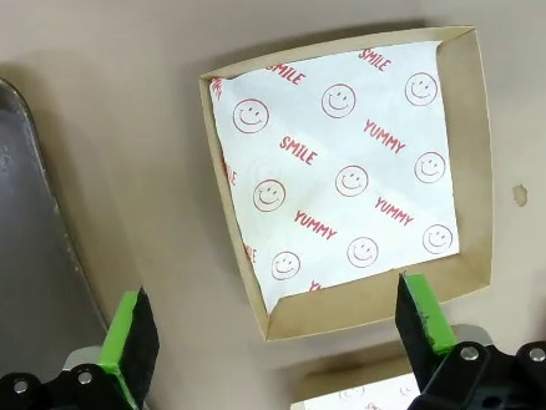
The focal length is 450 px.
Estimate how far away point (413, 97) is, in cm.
22.9
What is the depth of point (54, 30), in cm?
21.2
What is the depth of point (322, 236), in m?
0.251
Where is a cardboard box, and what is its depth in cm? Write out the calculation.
Position in the image: (363, 300)
Opposite edges: (223, 208), (489, 154)
Apparent size = √((489 − 223)² + (208 − 154)²) = 271 px
Actual size ≈ 13.8 cm
Distance from the camera = focal length × actual size / apparent size = 450 × 13.8 / 271 = 22.9 cm
